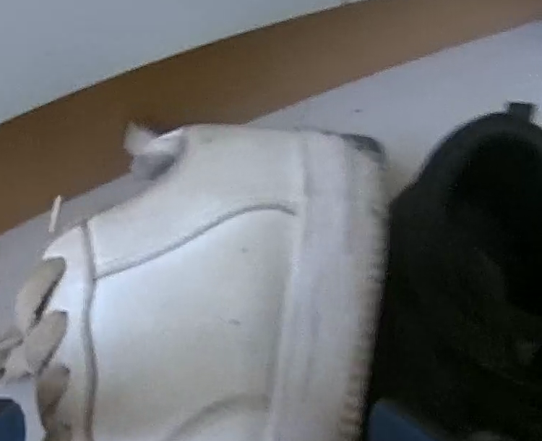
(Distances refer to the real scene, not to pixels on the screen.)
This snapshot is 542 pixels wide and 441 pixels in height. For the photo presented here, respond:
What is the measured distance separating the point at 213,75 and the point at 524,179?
0.160m

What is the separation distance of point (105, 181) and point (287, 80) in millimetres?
123

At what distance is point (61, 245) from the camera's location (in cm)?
16.4

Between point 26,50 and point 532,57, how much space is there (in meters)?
0.469

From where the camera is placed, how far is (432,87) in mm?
394

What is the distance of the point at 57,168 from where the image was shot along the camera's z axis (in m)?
0.243

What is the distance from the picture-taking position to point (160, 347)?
153mm

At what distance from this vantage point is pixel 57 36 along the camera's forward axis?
6.66 inches

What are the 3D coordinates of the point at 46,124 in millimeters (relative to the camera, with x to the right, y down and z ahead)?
(-95, -43, 212)

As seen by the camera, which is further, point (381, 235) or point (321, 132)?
point (321, 132)

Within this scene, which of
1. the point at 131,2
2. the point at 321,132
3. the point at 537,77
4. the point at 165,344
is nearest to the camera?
the point at 165,344

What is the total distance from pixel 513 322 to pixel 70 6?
0.184 metres

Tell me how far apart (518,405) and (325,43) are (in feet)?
0.742

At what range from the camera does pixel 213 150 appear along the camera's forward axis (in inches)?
7.74

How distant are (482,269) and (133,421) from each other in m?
0.125

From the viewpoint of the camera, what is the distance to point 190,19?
20.6cm

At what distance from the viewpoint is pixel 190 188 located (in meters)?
0.183

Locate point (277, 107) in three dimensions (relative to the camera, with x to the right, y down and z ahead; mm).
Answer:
(5, -72, 338)

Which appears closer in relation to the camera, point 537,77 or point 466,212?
point 466,212

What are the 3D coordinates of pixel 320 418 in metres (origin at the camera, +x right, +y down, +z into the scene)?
(0.016, 0.058, 0.151)

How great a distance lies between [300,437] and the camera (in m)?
0.144

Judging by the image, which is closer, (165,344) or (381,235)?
(165,344)

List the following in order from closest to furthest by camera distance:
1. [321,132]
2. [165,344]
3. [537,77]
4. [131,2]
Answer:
[165,344]
[131,2]
[321,132]
[537,77]
